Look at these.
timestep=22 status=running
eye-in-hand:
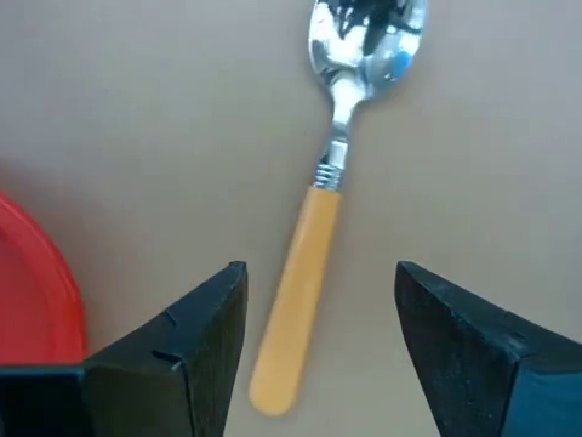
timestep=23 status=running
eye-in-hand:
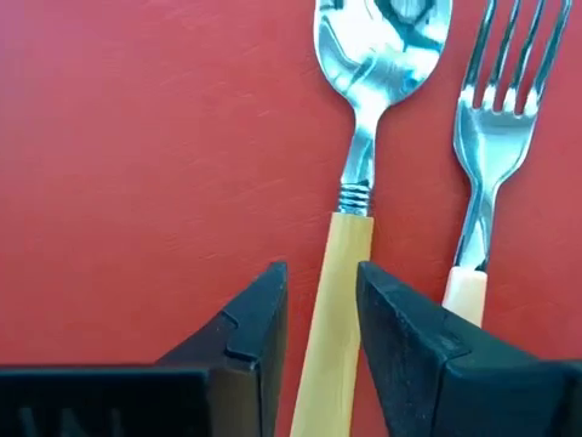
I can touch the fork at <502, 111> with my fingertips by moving 0.057 m right, 0.044 m up and 0.037 m forward.
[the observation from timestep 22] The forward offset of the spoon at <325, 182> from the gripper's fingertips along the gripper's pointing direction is 0.103 m.
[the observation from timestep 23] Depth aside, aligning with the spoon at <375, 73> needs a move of 0.016 m right and 0.055 m up.
